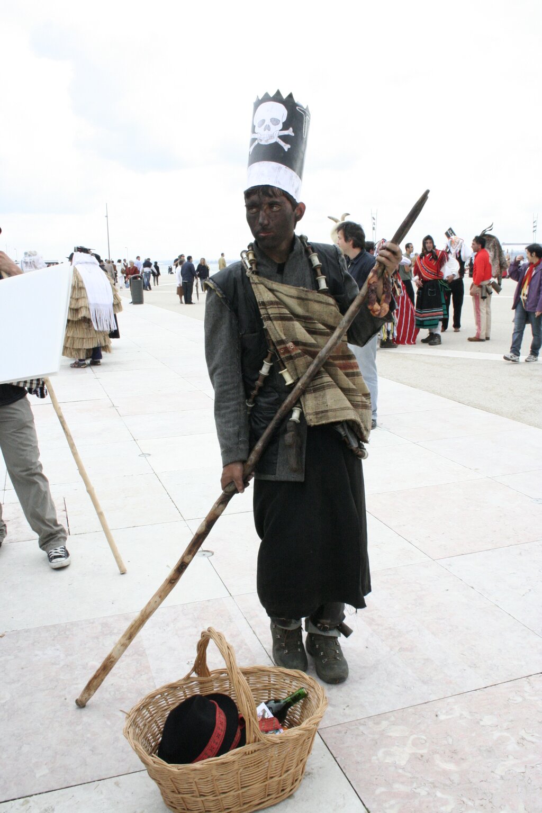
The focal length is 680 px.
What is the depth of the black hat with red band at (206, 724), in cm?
202.9
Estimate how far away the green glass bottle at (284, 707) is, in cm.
229.9
